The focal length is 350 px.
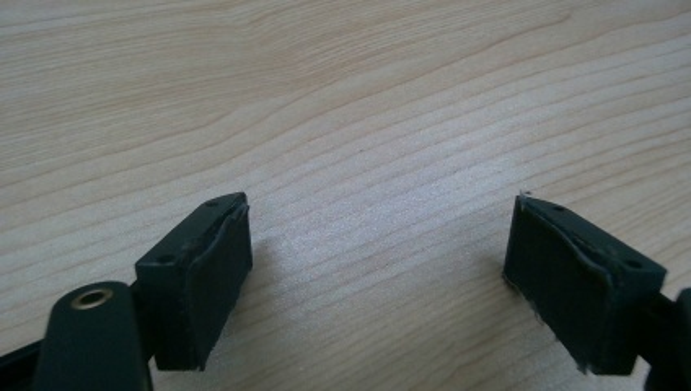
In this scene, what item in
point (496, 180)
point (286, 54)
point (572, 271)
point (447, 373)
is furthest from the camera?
point (286, 54)

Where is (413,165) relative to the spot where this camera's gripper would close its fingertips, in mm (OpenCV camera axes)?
(14, -17, 16)

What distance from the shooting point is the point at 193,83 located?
0.14 meters

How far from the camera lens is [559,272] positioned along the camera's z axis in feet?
0.24

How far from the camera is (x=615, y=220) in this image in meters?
0.12

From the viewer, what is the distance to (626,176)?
0.13 metres

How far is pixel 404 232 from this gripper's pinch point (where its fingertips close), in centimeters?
1.2

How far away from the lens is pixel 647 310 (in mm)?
61

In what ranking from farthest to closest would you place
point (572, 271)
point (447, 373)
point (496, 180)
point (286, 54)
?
point (286, 54) → point (496, 180) → point (447, 373) → point (572, 271)

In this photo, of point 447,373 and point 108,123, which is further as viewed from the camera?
point 108,123

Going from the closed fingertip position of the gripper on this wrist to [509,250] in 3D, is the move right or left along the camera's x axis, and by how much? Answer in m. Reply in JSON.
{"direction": "right", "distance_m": 0.033}

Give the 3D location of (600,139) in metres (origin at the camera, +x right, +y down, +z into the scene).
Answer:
(0.100, -0.022, 0.137)

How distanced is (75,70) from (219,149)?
0.246 ft

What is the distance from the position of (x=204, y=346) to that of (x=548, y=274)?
7.3cm

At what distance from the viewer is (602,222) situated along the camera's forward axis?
4.81 inches

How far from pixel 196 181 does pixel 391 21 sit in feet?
0.37

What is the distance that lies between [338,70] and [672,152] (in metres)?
0.14

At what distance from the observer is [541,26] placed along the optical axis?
0.16 metres

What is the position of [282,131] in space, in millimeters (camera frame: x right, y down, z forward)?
(-23, -24, 132)

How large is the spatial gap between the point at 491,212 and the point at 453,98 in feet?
0.16

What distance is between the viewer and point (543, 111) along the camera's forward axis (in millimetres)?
141

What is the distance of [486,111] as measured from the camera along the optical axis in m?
0.14

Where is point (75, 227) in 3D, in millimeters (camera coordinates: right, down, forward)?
(-87, 10, 113)

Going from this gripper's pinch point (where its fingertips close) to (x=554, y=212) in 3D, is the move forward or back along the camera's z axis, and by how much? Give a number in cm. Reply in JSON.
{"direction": "back", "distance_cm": 3.2}

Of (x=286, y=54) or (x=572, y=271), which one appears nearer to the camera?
(x=572, y=271)

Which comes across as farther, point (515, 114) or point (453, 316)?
point (515, 114)

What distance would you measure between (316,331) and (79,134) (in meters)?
0.11
